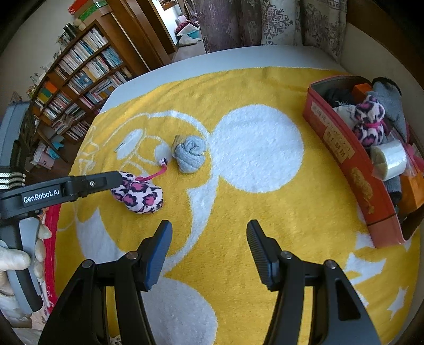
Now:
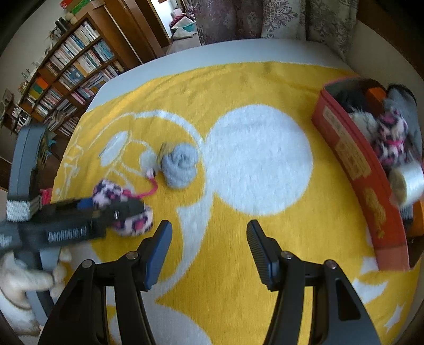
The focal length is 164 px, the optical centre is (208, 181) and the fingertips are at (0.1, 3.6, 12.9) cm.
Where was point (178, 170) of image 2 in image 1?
[189, 156]
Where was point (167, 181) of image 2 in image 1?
[179, 167]
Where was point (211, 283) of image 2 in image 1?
[216, 255]
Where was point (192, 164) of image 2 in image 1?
[201, 152]
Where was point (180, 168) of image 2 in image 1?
[191, 155]
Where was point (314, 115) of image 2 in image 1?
[305, 111]
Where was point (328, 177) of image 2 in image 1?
[318, 161]
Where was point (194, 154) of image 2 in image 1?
[203, 144]
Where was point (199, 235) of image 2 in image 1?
[206, 211]
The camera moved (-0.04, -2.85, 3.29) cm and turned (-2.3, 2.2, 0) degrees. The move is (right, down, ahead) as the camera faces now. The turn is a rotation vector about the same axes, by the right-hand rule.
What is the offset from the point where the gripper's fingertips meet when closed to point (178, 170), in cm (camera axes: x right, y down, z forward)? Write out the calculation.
In image 1: (189, 156)
Lens distortion: small
With the camera's turn undone = (189, 156) rotated by (2.3, -2.2, 0) degrees = (182, 149)
Parallax in y = 149 - 170 = -21 px
Pixels from centre = 149 - 181 = -32 px
Depth = (focal length · move down - pixels from centre · move ahead) / parallax = (164 · (-2.85) - (-32) · 3.29) / (-21) = (-467.4 - (-105.28)) / (-21) = -362.12 / (-21) = 17.2 cm
Right of the camera = (x - centre x) · depth / focal length = (178 - 208) · 17.2 / 164 = -3.1 cm
Down from the camera = (y - centre y) · depth / focal length = (170 - 181) · 17.2 / 164 = -1.2 cm
From the fingertips = (right, down, depth) - fingertips = (-3.1, -1.2, 17.2) - (0.1, 3.6, 12.9) = (-3.2, -4.8, 4.3) cm
Between the fingers? no
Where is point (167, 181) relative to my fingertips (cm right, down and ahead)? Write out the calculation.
In image 1: (179, 167)
Lens distortion: small
With the camera's turn undone = (179, 167) rotated by (2.3, -2.2, 0) degrees = (172, 160)
Parallax in y = 160 - 181 = -21 px
Pixels from centre = 160 - 181 = -21 px
Depth = (focal length · move down - pixels from centre · move ahead) / parallax = (164 · (-2.85) - (-21) · 3.29) / (-21) = (-467.4 - (-69.09)) / (-21) = -398.31 / (-21) = 19.0 cm
Right of the camera ≈ -4.9 cm
Down from the camera ≈ 0.0 cm
From the fingertips = (right, down, depth) - fingertips = (-4.9, 0.0, 19.0) - (0.1, 3.6, 12.9) = (-5.0, -3.6, 6.1) cm
Between the fingers? no
